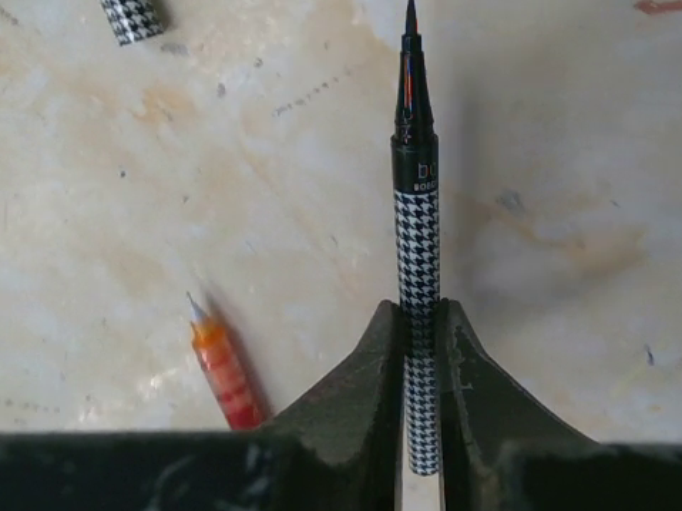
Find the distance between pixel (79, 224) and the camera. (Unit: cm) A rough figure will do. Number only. 18
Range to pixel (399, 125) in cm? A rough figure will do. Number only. 12
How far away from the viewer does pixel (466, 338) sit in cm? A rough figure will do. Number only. 12
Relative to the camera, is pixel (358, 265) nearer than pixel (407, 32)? no
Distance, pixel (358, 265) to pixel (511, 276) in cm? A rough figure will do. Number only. 4
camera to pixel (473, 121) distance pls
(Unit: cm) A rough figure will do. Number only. 14
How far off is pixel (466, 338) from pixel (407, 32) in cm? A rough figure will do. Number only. 6
